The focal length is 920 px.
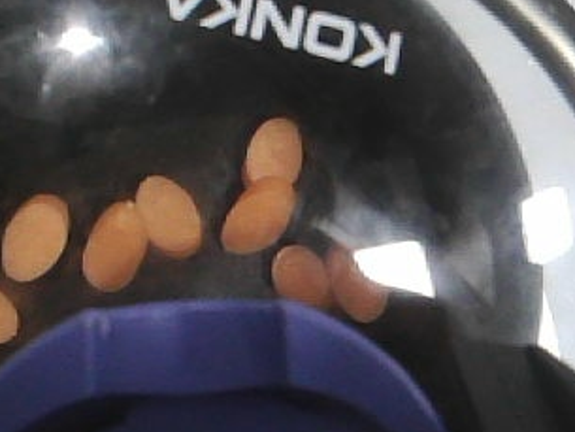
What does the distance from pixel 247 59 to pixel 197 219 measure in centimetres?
5.1

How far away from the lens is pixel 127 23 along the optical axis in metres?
0.254

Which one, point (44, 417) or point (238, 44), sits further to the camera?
point (238, 44)

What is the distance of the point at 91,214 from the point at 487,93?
122 millimetres

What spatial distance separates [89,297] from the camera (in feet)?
0.891

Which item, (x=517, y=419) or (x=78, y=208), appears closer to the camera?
(x=517, y=419)

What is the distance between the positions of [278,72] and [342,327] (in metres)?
0.179

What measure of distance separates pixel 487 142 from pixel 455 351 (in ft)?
0.562

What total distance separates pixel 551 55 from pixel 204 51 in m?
0.112

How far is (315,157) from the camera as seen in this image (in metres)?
0.273

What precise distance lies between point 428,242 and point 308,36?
6.8 centimetres

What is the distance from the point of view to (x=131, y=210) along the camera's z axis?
274mm

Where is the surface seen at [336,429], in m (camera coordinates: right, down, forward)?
(0.005, 0.021, 0.092)

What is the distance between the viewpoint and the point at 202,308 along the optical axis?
0.090 meters

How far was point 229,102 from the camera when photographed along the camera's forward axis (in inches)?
10.52

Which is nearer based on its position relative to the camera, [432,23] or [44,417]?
[44,417]

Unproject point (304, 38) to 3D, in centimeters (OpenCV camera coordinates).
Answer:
(0.5, -5.0, 26.1)

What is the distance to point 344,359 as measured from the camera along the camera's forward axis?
0.092 metres

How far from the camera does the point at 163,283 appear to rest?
0.277 metres

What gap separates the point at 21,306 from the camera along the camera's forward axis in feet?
0.882

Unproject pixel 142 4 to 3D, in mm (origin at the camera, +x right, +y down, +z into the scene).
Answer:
(-40, -58, 252)
